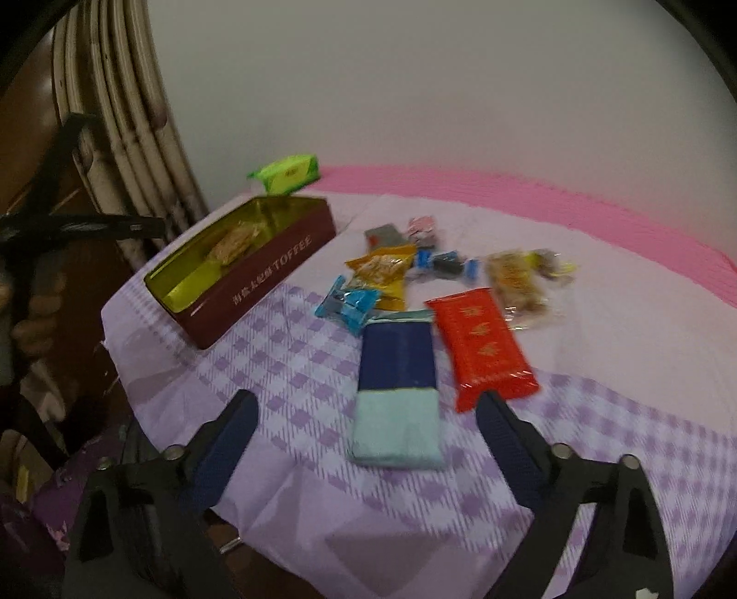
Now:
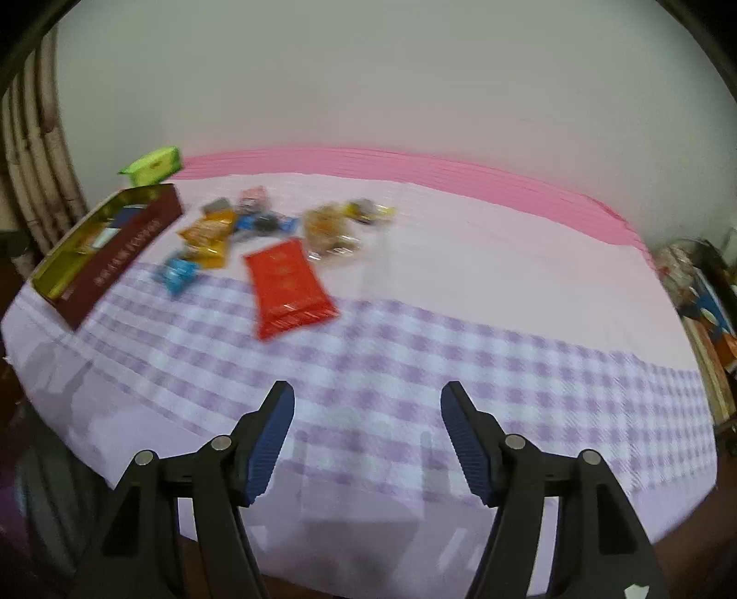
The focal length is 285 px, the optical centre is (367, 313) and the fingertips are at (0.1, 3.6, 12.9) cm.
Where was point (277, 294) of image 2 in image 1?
[476, 359]
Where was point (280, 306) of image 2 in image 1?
[482, 373]
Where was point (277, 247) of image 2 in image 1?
[467, 298]
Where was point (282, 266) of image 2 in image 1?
[477, 324]
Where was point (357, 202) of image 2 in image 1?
[541, 254]
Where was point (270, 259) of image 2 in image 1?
[462, 312]
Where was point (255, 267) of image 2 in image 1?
[444, 319]
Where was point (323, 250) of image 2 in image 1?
[517, 309]
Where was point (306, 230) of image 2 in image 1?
[493, 280]
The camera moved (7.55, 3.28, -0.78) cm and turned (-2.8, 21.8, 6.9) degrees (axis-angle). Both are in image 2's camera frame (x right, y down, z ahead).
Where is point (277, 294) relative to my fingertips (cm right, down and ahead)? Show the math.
Same point in image 1: (476, 359)
Lens distortion: too large to triangulate
Estimated depth ≈ 21.2 cm
Right of the camera ≈ -7.0 cm
Down from the camera ≈ -1.4 cm
From the fingertips = (right, down, depth) - fingertips = (-7.0, -1.4, 21.2) - (0.1, 3.6, 12.9) = (-7.1, -5.0, 8.3) cm
Would the fingertips close on that exact spot? no
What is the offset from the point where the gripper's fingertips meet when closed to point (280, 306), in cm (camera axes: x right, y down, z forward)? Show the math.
Same point in image 1: (482, 373)
Lens distortion: too large to triangulate
Estimated depth ≈ 20.4 cm
Right of the camera ≈ -6.4 cm
Down from the camera ≈ -0.5 cm
From the fingertips = (right, down, depth) - fingertips = (-6.4, -0.5, 20.4) - (0.1, 3.6, 12.9) = (-6.5, -4.1, 7.5) cm
Would the fingertips close on that exact spot? no
